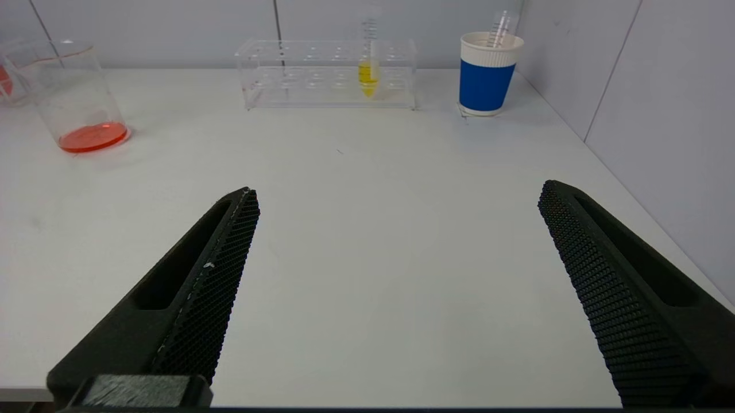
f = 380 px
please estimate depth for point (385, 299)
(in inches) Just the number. 10.5
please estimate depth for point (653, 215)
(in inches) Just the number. 13.3
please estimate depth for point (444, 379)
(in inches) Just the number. 8.7
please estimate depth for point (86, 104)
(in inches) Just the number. 16.0
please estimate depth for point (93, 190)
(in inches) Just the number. 14.5
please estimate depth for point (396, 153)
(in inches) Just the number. 16.8
